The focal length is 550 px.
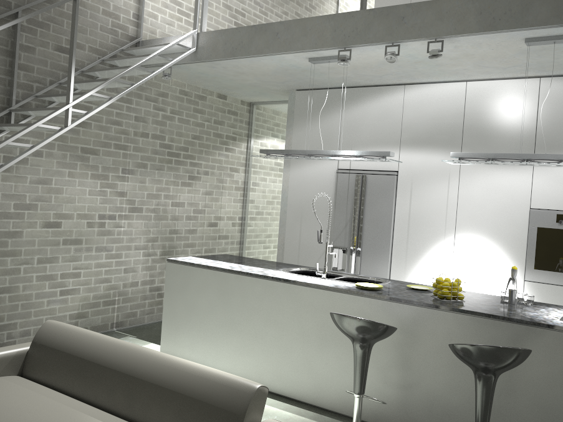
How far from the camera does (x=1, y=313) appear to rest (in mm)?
5196

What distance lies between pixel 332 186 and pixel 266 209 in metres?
1.57

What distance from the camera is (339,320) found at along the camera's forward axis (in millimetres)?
3608

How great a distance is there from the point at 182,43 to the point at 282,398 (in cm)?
372

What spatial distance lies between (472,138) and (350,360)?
2.74m

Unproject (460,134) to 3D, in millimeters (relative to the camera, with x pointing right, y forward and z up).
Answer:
(1851, 5698, 793)

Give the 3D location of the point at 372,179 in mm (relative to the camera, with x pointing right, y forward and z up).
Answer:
(1022, 6199, 357)

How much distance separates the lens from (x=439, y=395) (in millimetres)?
3864

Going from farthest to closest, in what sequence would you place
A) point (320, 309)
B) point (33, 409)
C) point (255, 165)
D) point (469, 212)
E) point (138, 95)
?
point (255, 165), point (138, 95), point (469, 212), point (320, 309), point (33, 409)

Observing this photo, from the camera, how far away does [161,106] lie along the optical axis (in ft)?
21.7

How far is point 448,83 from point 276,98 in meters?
2.59

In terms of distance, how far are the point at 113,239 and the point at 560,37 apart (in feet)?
15.6

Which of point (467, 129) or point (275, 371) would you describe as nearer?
point (275, 371)

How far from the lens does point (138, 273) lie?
6534mm

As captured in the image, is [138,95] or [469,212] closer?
[469,212]

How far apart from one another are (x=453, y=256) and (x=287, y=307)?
2.10m

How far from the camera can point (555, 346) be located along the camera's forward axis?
3.46 meters

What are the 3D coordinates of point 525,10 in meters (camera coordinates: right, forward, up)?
(1.76, 3.97, 1.45)

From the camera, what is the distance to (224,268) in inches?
196

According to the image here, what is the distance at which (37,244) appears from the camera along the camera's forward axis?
214 inches

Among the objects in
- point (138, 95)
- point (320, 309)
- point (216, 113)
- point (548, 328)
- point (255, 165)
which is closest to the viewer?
point (548, 328)

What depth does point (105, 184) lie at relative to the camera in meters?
6.05

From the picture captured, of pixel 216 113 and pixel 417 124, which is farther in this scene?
pixel 216 113
